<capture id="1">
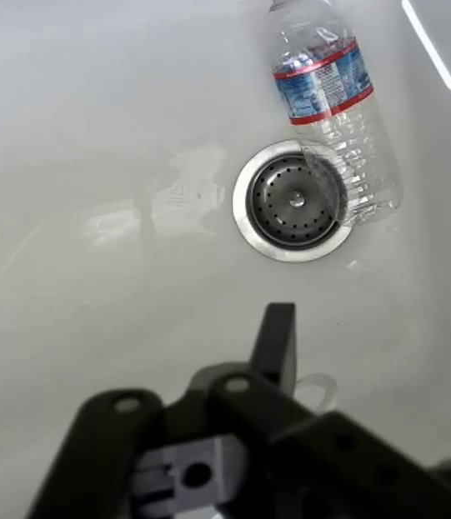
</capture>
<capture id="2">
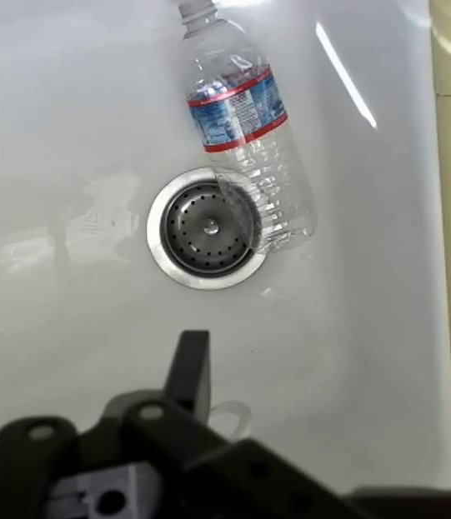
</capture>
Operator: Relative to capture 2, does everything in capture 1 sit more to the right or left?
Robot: Right
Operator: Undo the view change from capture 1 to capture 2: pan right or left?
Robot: Left
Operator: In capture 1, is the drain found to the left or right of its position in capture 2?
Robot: Right
